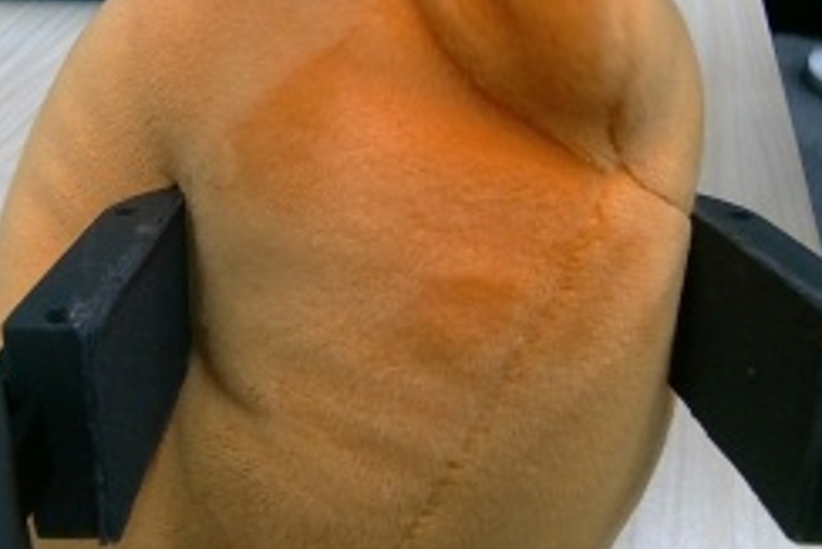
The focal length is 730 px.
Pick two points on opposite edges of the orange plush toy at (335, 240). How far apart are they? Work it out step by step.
Real size ~ 8.6 cm
Edge pixels: (3, 209), (681, 274)
Size in the image = sqrt((681 - 3)**2 + (274 - 209)**2) = 681 px
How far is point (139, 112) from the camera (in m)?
0.091
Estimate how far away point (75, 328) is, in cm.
6.4
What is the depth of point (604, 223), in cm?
7.6
